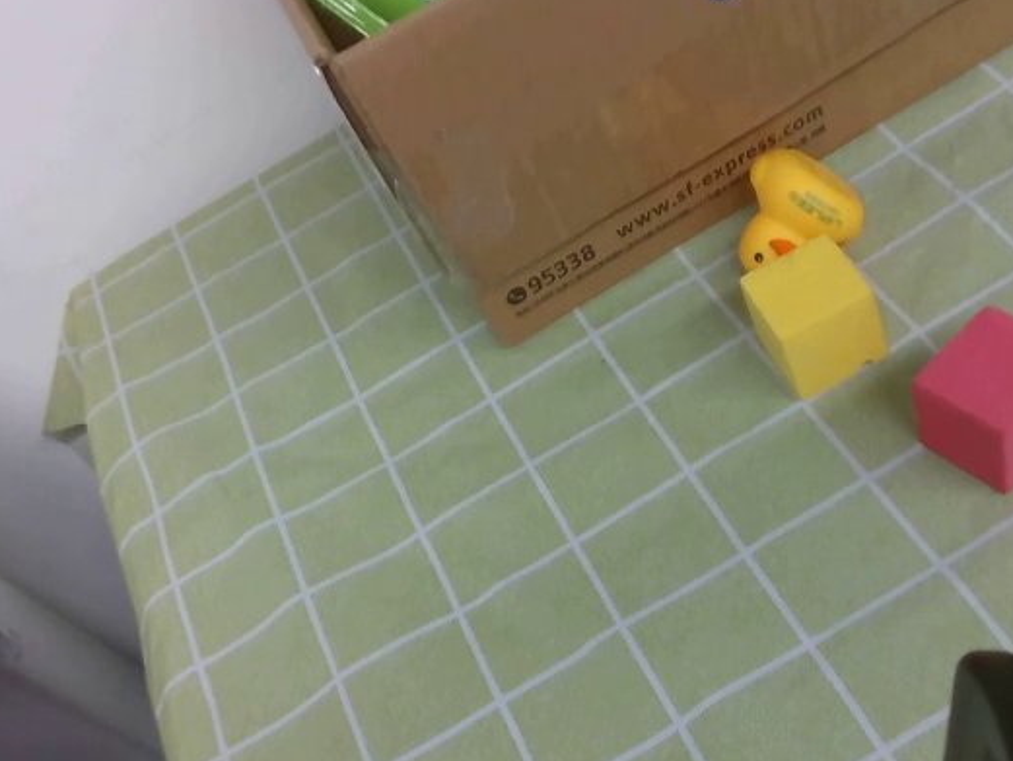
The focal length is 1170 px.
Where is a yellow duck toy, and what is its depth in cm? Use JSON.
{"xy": [807, 201], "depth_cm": 44.1}
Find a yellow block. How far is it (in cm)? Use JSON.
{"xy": [811, 302], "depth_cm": 41.6}
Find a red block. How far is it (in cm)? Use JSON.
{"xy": [1002, 394], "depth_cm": 37.3}
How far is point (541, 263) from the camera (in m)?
0.468
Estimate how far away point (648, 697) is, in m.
0.393
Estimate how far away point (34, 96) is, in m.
0.562
